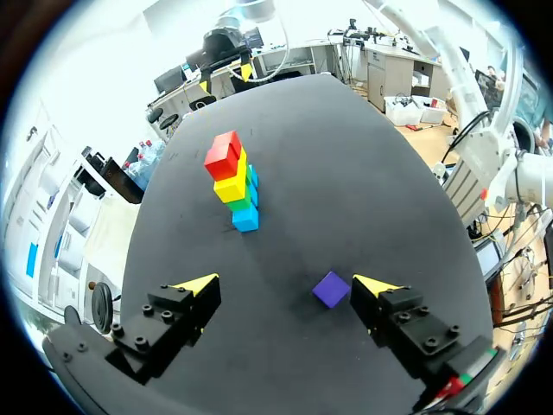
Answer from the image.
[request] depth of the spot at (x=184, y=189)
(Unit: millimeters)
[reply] It's roughly 366 mm from the lens.
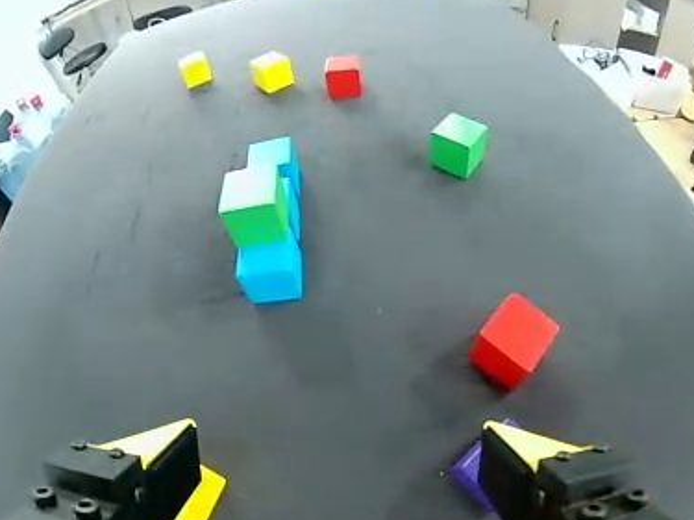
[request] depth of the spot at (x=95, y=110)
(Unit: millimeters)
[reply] It's roughly 426 mm from the lens.
